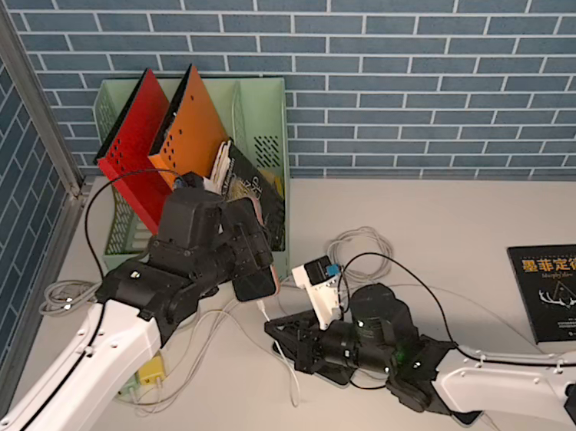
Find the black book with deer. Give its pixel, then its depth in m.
(564, 273), 1.062 m
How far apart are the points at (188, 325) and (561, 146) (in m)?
0.85
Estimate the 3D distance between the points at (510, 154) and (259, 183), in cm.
56.0
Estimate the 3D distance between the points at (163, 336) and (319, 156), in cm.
73.6
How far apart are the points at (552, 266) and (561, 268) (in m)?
0.02
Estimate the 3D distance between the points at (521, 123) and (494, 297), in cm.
37.1
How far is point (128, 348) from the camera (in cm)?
50.8
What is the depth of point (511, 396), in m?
0.57
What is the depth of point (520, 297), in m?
1.05
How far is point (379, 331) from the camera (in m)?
0.67
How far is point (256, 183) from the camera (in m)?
1.03
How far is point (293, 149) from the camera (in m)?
1.21
